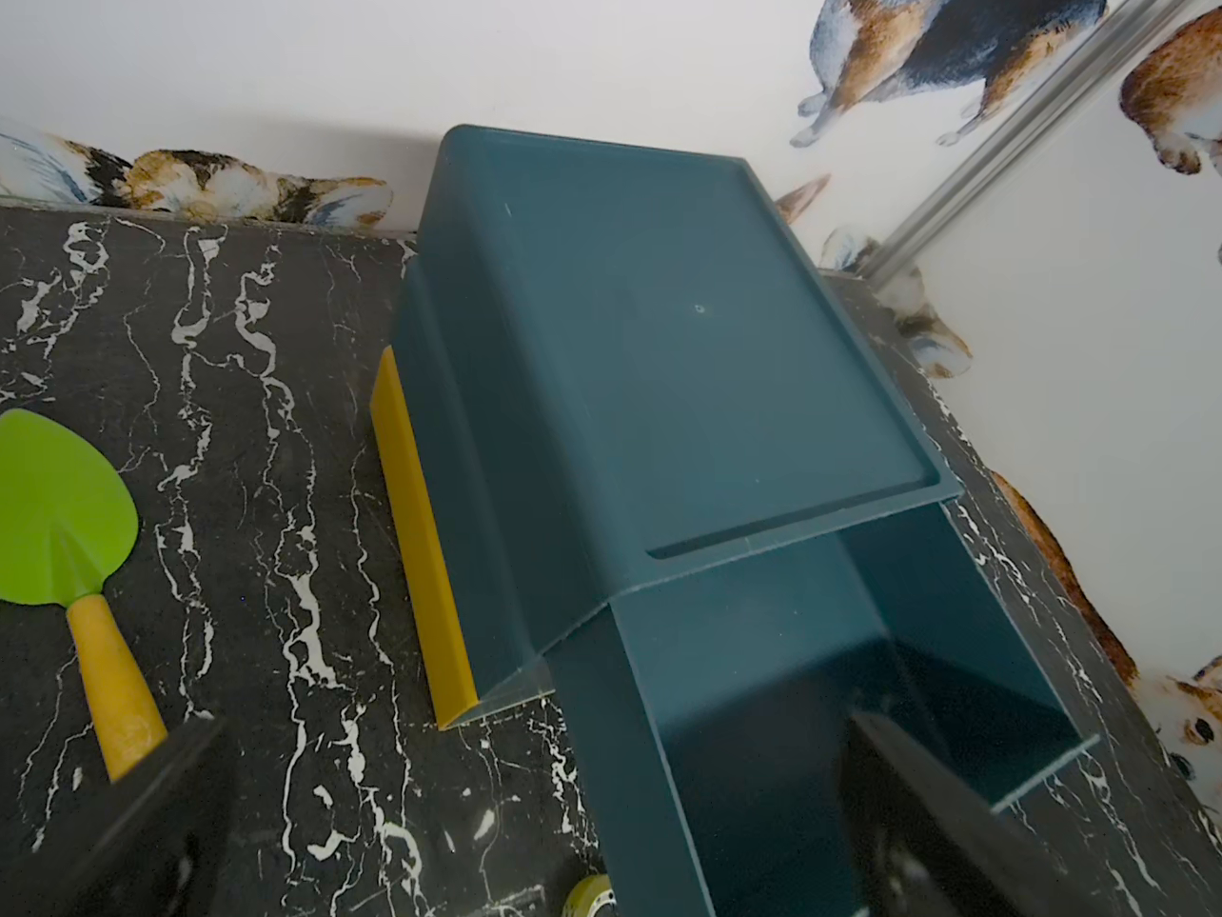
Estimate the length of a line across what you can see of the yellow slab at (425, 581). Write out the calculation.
Real size ≈ 19.3 cm
Endpoints: (376, 381), (459, 718)
Apparent size = √((459 - 376)² + (718 - 381)²) = 347 px
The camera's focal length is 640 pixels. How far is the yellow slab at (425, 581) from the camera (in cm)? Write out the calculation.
Depth = focal length × real size / apparent size = 640 × 19.3 / 347 = 35.6 cm
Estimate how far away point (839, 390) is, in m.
0.286
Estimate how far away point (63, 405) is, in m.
0.377
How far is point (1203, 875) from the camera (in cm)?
50.3
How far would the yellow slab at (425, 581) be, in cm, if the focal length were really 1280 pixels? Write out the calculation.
Depth = focal length × real size / apparent size = 1280 × 19.3 / 347 = 71.2 cm
